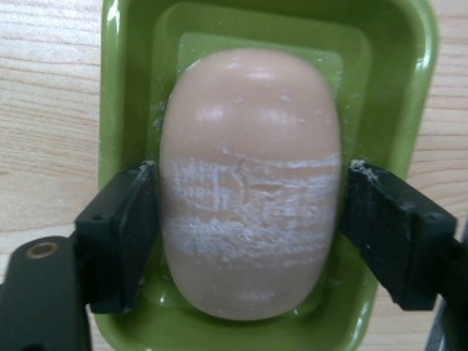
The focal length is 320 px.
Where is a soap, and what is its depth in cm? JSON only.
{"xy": [250, 161], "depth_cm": 7.4}
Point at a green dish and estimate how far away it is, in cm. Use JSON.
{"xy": [366, 40], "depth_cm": 11.0}
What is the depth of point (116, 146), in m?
0.086
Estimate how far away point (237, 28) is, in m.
0.108
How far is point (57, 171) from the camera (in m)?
0.127
